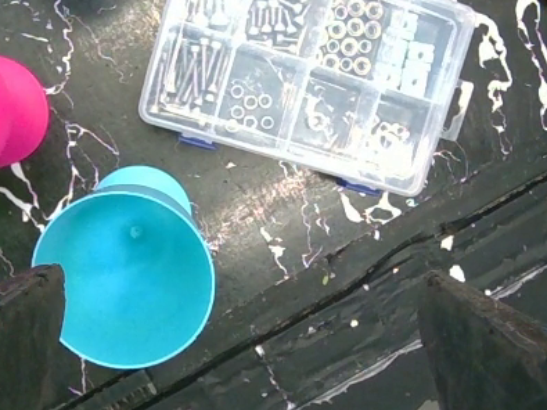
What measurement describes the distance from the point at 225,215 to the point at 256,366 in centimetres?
12.4

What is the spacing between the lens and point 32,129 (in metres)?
0.395

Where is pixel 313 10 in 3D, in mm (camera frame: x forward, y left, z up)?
(395, -26, 127)

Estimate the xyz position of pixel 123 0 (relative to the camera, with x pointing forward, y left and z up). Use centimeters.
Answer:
(40.6, 10.3, 14.0)

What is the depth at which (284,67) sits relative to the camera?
396mm

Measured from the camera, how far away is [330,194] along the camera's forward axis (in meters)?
0.455

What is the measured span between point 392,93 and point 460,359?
0.309 m

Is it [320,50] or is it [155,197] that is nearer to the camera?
[155,197]

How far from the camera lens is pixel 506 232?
0.488 metres

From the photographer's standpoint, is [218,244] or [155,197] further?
[218,244]

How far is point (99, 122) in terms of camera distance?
1.364ft

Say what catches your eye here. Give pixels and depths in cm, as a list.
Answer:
- compartment box (308, 53): 39.8 cm
- blue cup (129, 266): 33.9 cm

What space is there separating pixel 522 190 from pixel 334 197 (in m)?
0.156

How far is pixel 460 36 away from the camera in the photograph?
41.0cm

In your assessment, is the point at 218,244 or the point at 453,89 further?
the point at 218,244

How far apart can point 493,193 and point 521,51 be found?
0.360 feet

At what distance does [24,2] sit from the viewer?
15.53 inches

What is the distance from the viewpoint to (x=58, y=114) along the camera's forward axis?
1.346 ft
